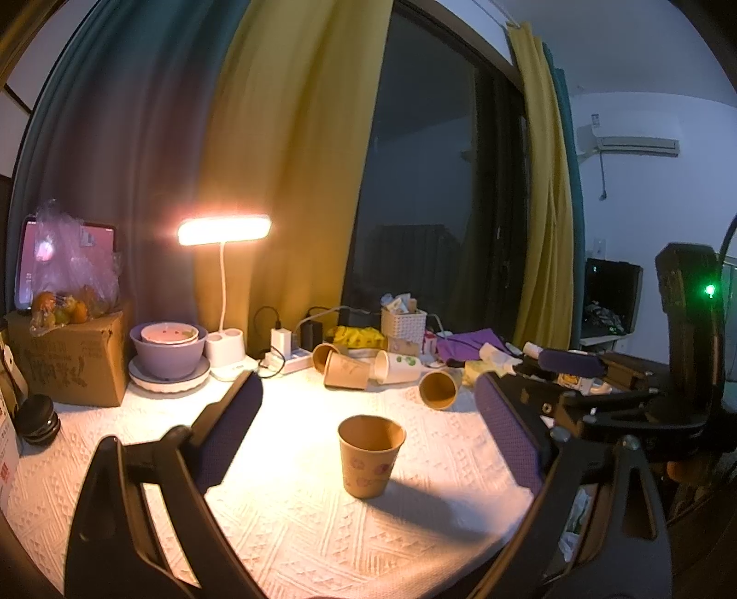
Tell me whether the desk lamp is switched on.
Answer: Yes, the desk lamp is glowing brightly.
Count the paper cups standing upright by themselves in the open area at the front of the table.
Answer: One
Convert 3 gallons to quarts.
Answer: 12 quarts
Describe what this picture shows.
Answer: A gripper faces a table covered with a white textured cloth, with a paper cup standing in front, more cups lying behind it, a lit lamp, and yellow and teal curtains by a dark window.
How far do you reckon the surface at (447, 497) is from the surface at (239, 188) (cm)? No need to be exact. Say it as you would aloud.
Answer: Sixty centimetres
